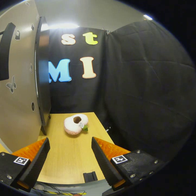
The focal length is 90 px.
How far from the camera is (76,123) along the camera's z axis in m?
0.514

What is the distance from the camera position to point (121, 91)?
30.60 inches

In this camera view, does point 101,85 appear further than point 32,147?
Yes

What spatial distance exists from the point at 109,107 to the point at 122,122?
0.751 feet

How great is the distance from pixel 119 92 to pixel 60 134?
0.631m

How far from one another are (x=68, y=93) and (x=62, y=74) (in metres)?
0.236

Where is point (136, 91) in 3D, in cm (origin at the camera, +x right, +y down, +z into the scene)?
(32.1, -5.8, 66.2)

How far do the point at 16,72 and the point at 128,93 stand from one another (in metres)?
0.752

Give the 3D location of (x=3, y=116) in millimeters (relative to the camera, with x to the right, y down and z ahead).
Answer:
(-174, 42, 85)

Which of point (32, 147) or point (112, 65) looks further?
point (112, 65)

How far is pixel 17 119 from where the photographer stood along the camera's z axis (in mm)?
140

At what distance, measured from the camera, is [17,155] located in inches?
1.74

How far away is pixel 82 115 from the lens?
1.912 feet

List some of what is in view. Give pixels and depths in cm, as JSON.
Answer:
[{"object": "counter", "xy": [69, 160], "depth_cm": 29.3}, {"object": "cabinet door", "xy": [12, 90], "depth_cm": 12.6}, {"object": "pink plush toy", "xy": [75, 124], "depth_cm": 49.5}]

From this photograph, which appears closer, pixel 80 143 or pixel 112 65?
pixel 80 143

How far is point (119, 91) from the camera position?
0.794 m

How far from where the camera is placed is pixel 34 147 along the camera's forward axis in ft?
0.254

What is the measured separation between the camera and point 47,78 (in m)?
0.505
